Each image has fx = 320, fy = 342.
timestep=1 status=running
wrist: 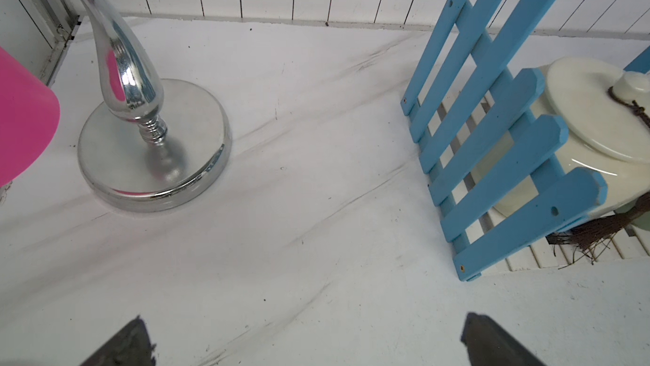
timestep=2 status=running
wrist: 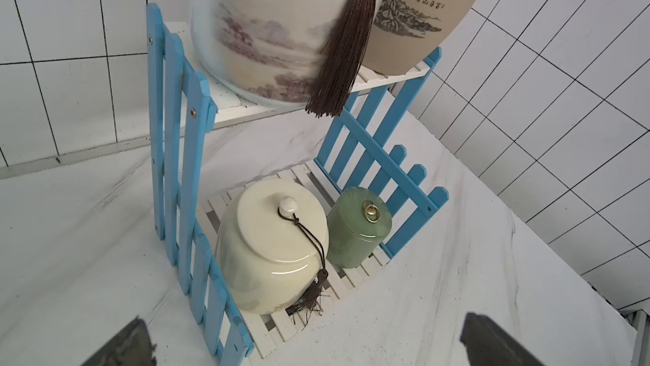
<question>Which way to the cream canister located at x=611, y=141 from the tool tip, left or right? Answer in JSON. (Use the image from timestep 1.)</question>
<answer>{"result": "right"}</answer>
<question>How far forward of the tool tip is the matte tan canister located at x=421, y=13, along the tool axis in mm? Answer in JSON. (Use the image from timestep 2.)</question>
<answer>{"result_mm": 218}</answer>
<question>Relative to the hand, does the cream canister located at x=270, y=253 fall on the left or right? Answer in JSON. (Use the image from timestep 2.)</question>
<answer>{"result": "left"}</answer>
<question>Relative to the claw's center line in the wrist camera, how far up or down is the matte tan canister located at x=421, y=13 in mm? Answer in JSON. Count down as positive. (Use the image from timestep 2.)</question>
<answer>{"down_mm": -64}</answer>
